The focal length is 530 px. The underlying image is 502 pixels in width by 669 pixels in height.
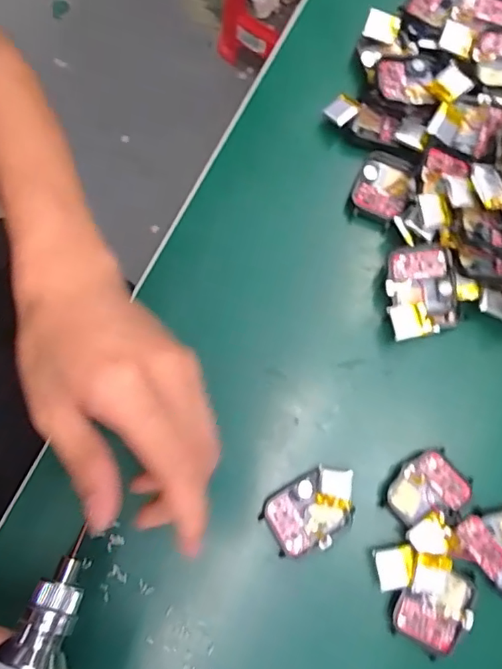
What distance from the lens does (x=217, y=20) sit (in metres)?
1.262

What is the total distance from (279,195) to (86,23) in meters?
1.184

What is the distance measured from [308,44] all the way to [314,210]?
12.6cm

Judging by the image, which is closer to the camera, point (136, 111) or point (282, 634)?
point (282, 634)

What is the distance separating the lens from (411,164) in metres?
0.342

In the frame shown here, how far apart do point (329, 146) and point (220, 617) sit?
301 millimetres

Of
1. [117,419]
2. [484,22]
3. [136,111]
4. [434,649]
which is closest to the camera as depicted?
[117,419]

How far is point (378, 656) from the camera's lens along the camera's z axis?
296 mm

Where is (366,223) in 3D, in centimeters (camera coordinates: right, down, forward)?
(7.5, -7.2, 34.2)

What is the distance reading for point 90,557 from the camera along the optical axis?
0.297 meters

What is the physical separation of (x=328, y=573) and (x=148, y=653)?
0.107 m

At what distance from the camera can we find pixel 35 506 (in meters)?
0.303

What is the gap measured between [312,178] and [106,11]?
119.8 cm

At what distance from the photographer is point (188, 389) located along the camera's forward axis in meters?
0.232

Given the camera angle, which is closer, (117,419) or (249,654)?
(117,419)

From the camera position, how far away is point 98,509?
21.8 centimetres

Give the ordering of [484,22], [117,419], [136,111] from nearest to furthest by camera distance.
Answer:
[117,419], [484,22], [136,111]

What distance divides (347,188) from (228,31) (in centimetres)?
97.2

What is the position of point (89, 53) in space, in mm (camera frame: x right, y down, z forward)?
(-379, -658, 1236)

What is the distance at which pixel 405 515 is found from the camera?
0.299m

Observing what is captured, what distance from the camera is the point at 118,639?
0.287m

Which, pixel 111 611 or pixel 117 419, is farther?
pixel 111 611

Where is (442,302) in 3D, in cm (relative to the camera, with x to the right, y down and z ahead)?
(11.4, -1.9, 31.4)
